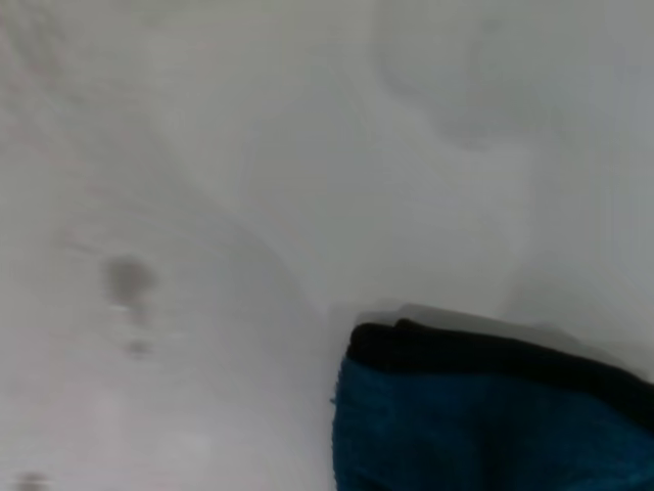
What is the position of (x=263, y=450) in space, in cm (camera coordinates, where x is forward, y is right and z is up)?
(20.6, -2.3, -6.7)

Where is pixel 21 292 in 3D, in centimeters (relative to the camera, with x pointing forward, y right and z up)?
(19.8, -9.9, -1.4)

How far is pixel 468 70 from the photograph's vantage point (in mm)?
199

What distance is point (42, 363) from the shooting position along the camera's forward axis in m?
0.200

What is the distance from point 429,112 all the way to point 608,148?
0.196 feet

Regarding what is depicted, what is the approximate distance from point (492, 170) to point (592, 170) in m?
0.033

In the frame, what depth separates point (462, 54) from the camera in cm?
19.8

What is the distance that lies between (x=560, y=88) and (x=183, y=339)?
14.6 centimetres

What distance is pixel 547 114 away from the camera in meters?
0.202

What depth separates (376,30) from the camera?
0.195 m

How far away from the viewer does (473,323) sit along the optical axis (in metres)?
0.207

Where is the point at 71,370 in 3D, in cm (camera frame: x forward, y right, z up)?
(20.1, -8.4, -4.0)

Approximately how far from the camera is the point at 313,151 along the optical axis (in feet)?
0.652

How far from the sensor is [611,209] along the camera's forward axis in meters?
0.204

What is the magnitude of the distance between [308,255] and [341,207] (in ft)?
0.063

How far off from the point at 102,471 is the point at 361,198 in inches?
4.80

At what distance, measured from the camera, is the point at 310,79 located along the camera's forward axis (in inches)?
7.71

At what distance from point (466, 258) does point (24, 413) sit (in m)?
0.152
